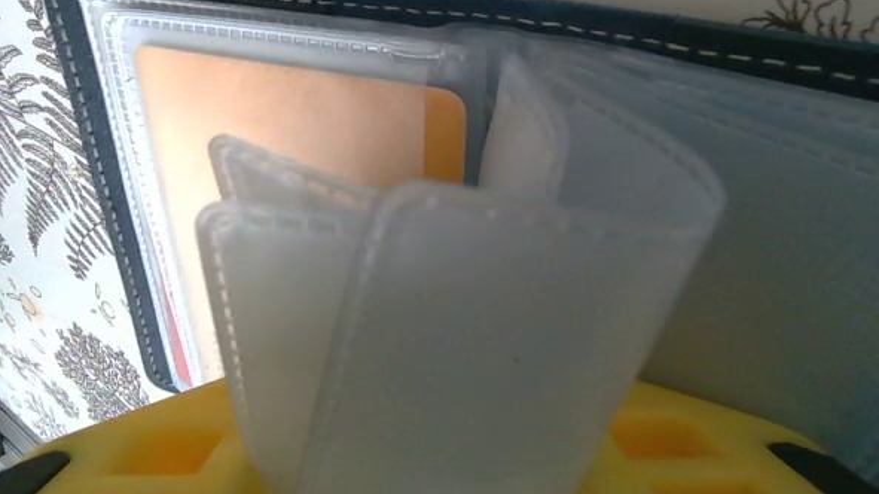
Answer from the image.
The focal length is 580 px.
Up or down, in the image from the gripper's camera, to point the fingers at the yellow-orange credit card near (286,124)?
up
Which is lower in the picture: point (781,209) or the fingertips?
the fingertips
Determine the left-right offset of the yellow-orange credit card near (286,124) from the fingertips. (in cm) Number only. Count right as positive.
-1.8
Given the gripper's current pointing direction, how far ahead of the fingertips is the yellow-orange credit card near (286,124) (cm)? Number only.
0.8
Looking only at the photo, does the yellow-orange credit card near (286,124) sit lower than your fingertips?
no
